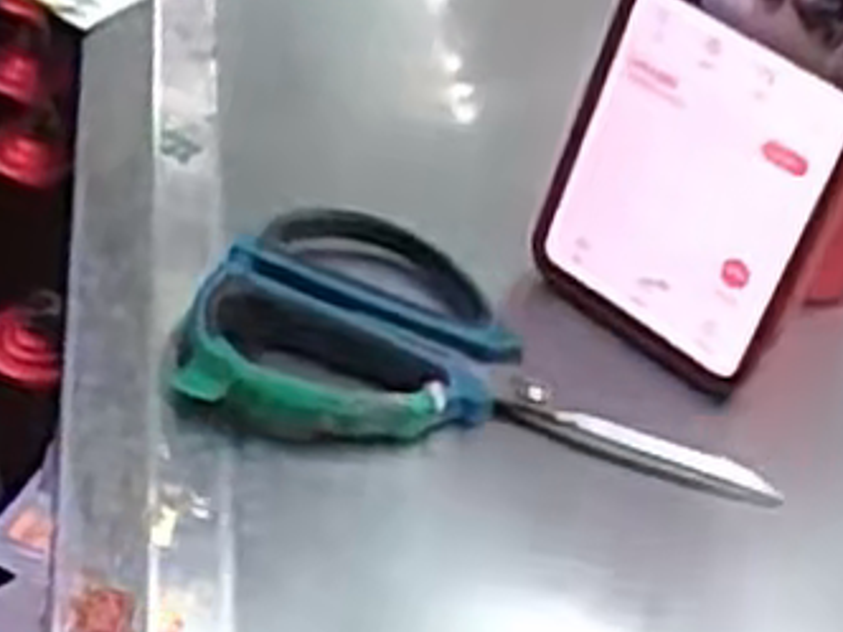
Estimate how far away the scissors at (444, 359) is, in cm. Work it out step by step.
Edges: (172, 392), (760, 474)
Actual size across the view ≈ 16.8 cm
Size in the image = √((760 - 172)² + (474 - 392)²) = 594 px
Focal length ≈ 1770 px
Depth = focal length · actual size / size in the image = 1770 · 16.8 / 594 = 50.1 cm
